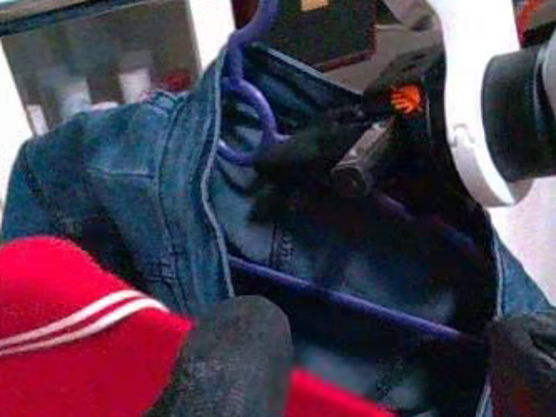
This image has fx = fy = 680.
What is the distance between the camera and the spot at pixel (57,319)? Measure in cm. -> 20 centimetres.
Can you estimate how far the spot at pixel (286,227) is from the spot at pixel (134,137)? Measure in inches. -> 3 inches.
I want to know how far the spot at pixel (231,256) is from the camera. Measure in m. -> 0.33 metres.
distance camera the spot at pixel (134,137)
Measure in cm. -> 31 centimetres.
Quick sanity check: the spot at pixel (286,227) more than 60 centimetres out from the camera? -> No.
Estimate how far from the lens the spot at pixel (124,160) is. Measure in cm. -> 31 centimetres.
